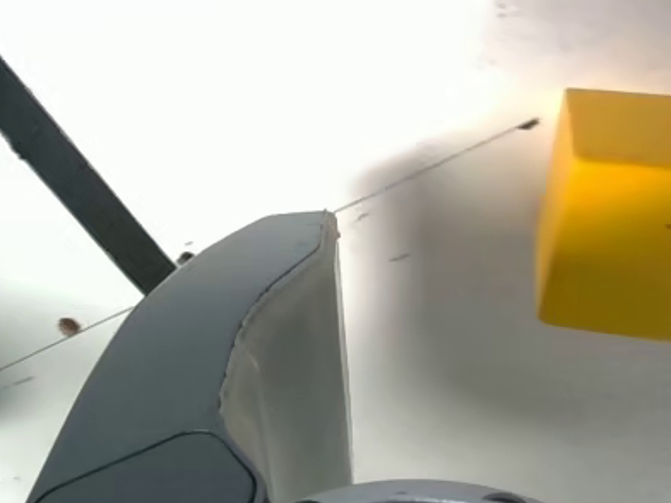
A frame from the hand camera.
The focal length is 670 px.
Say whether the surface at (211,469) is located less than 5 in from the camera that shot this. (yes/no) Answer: Yes.
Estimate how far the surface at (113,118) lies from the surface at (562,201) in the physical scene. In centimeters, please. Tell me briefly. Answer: distance from the surface at (562,201) to the surface at (113,118) is roughly 12.6 cm
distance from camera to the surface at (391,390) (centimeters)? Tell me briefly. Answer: The surface at (391,390) appears at a camera distance of 22.3 cm.
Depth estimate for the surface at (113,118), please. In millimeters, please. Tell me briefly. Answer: The range from the camera to the surface at (113,118) is 192 mm.
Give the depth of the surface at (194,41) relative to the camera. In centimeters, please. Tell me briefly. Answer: Relative to the camera, the surface at (194,41) sits at a depth of 17.3 cm.
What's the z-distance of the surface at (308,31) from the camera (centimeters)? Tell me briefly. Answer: The range from the camera to the surface at (308,31) is 16.5 cm.
